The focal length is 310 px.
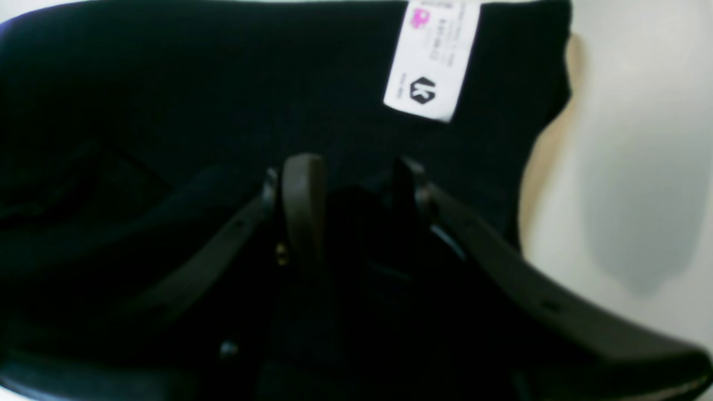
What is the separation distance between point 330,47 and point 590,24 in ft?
0.426

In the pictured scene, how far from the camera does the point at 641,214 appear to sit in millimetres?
146

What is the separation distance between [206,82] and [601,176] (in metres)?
0.194

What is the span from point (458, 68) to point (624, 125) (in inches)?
3.36

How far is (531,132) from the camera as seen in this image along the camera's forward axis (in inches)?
5.53

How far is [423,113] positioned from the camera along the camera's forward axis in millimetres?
138

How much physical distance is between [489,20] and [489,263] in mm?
119

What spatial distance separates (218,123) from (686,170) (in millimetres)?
220

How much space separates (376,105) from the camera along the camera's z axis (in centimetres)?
14.1

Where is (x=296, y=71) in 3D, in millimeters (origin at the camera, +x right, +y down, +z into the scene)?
(-29, -62, 145)

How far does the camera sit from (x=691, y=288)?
0.471 feet

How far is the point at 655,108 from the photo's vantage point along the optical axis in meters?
0.142

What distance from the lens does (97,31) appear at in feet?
0.475

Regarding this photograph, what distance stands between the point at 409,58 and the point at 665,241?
0.151m

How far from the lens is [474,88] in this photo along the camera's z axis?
0.137 meters

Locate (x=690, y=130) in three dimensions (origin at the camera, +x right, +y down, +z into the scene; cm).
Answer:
(15.5, -3.3, 13.9)

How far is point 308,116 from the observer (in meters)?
0.137

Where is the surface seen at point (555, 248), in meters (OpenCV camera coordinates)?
(0.097, 0.023, 0.149)
